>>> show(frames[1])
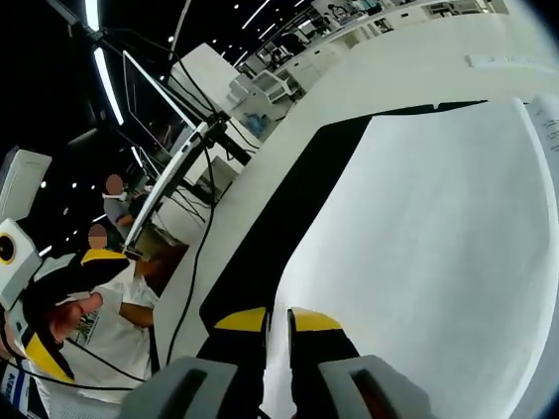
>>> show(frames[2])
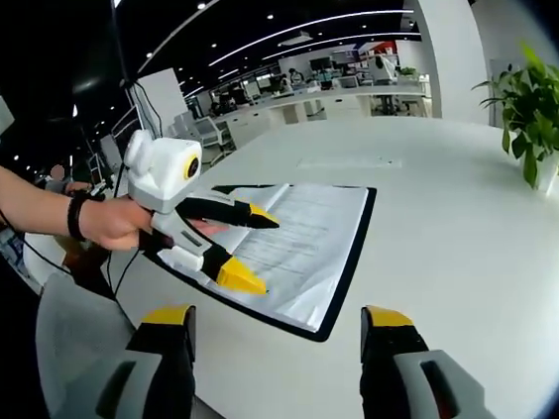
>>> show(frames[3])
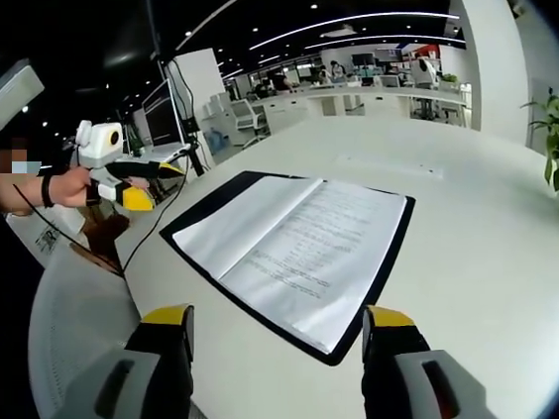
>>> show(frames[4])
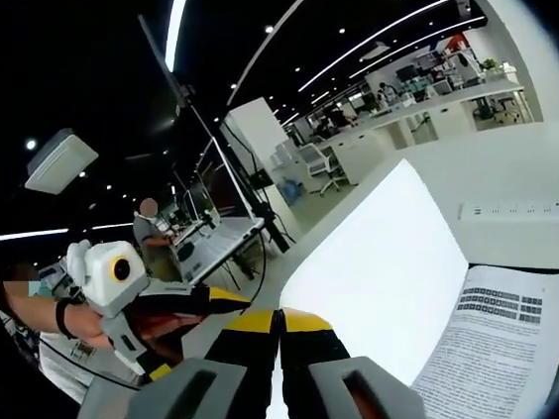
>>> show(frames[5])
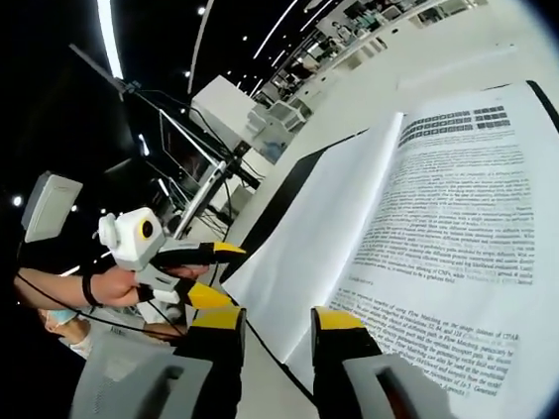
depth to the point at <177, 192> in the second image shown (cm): 19.0
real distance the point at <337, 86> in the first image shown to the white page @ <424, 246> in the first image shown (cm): 40.6
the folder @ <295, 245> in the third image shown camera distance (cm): 30.4
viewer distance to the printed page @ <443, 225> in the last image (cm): 10.1
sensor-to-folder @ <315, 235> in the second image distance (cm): 32.8
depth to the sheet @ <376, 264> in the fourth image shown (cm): 13.2
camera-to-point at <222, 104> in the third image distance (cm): 343.8
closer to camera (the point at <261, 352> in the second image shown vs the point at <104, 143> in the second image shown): point at <261, 352> in the second image shown
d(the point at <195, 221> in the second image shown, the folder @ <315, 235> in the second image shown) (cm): 18.3
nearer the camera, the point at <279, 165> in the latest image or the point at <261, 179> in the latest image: point at <279, 165> in the latest image
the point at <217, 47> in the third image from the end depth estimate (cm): 397.9
